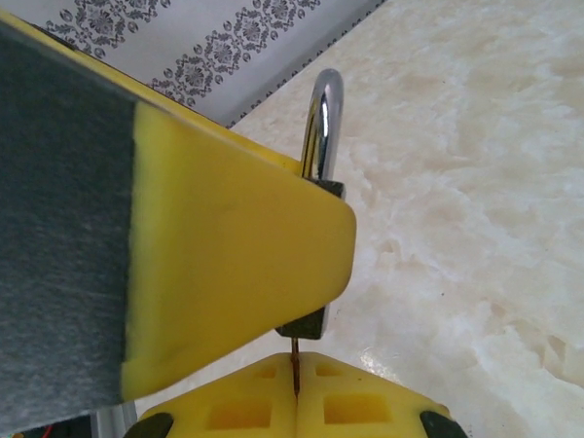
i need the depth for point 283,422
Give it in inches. ~2.4 inches
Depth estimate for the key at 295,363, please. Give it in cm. ~8.2 centimetres
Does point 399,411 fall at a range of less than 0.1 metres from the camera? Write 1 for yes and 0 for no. 1
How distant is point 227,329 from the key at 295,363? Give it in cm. ~3.6 centimetres
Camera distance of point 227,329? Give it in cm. ~5.1 centimetres
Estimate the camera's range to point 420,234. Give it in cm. ~31.2 centimetres
